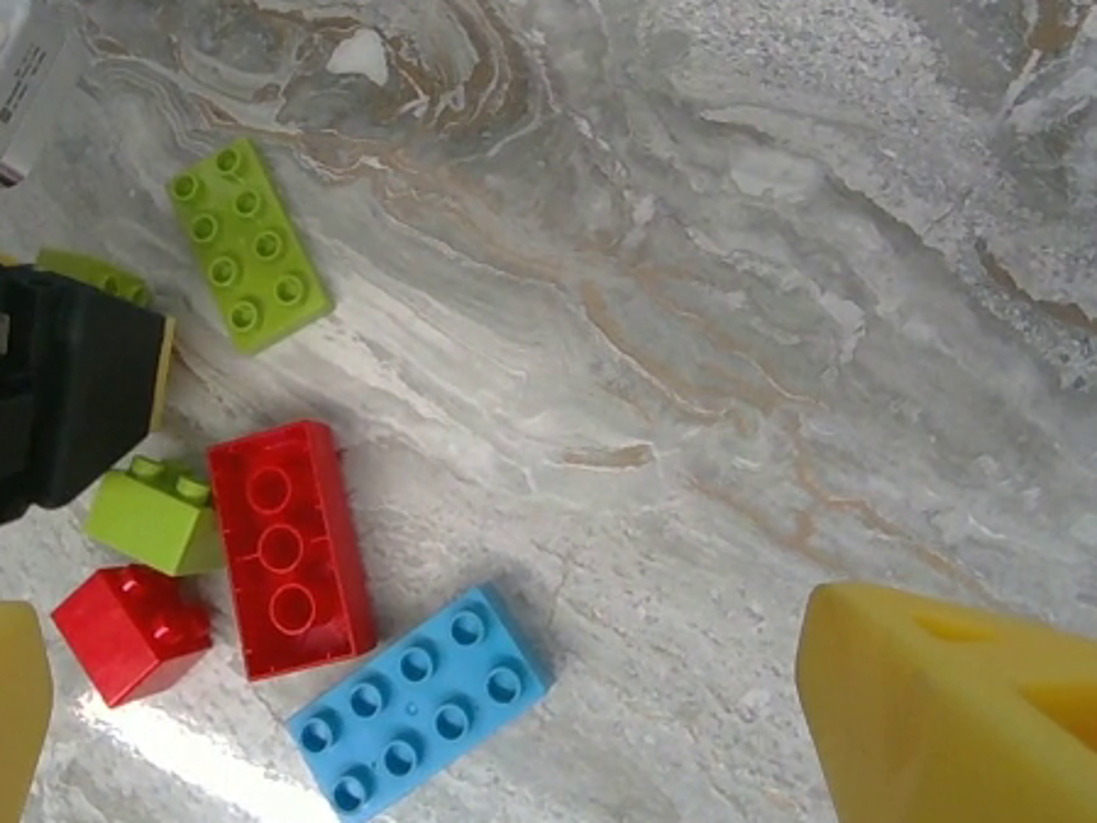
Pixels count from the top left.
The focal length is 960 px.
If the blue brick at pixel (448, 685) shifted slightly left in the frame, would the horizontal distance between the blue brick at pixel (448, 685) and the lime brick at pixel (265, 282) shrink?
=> yes
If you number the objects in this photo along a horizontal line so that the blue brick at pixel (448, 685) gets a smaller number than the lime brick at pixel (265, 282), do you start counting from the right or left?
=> right
